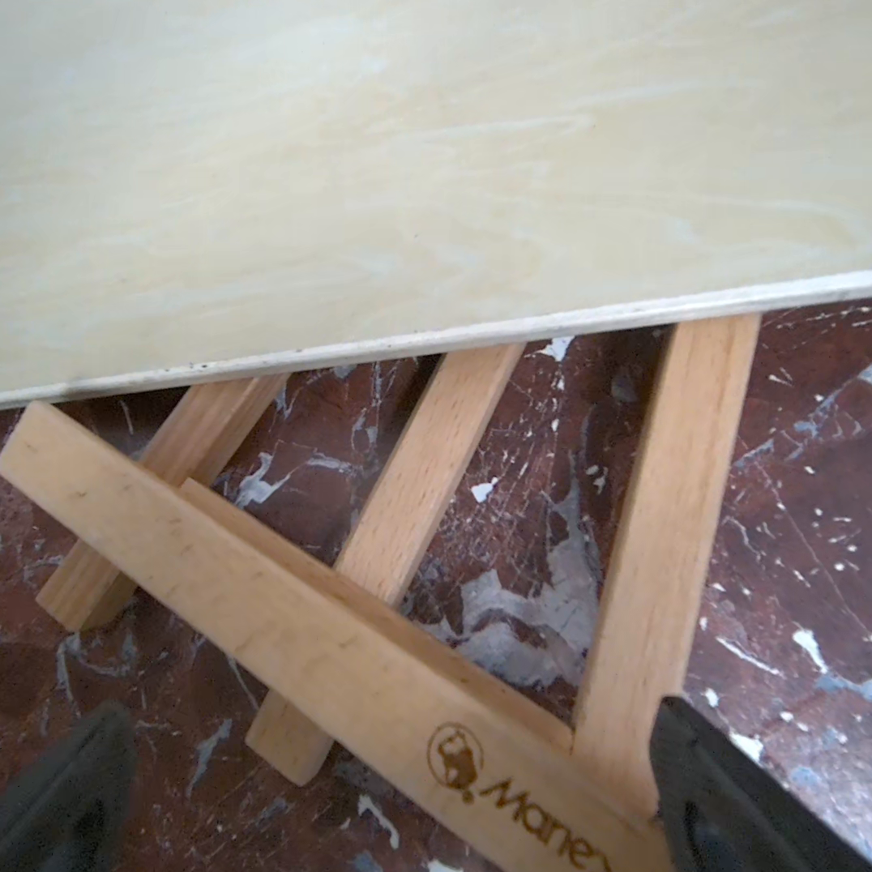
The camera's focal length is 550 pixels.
1. Estimate how far the wooden slat at (435, 448) sits to the left or right of the gripper tips. Answer in centimeters.
1.2 cm right, approximately.
2. Tool tip moves 3 cm along its heading. Still short of the wooden slat at (435, 448) afterwards? Reply YES or NO.
YES.
